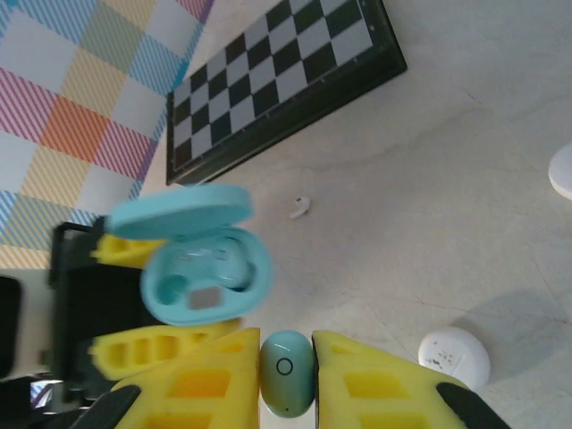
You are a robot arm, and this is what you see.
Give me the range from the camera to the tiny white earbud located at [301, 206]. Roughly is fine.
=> Around 40 cm
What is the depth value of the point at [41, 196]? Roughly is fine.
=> Around 59 cm
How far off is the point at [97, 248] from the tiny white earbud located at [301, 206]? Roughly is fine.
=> Around 25 cm
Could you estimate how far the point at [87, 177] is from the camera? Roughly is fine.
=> Around 64 cm
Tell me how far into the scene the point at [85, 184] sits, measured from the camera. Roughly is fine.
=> Around 64 cm
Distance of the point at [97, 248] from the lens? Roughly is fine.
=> Around 17 cm
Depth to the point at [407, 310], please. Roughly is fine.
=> Around 31 cm
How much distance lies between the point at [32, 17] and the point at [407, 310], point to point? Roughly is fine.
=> Around 66 cm
